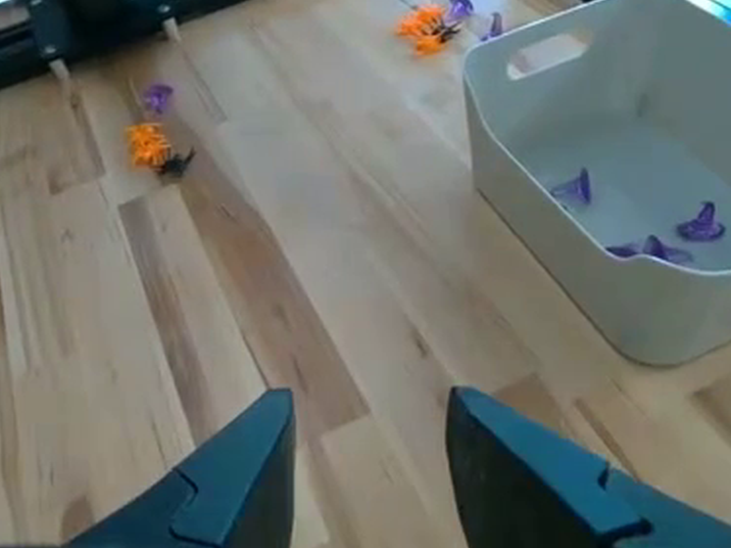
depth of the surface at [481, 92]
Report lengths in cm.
Approximately 38.6 cm.
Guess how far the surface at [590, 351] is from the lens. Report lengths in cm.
Approximately 33.0 cm.
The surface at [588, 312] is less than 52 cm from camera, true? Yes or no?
Yes.
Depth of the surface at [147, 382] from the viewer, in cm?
Approximately 34.1 cm.
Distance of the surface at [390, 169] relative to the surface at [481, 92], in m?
Approximately 0.079 m.
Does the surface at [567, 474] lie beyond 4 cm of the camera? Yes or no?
Yes.
